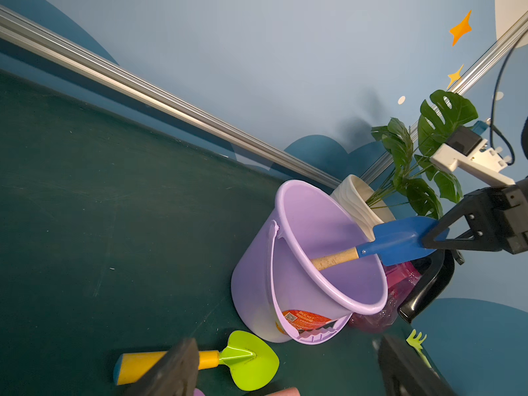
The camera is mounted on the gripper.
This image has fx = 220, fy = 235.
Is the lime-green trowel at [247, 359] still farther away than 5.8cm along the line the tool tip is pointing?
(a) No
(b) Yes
(b)
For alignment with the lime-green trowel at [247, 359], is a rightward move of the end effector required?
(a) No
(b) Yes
(a)
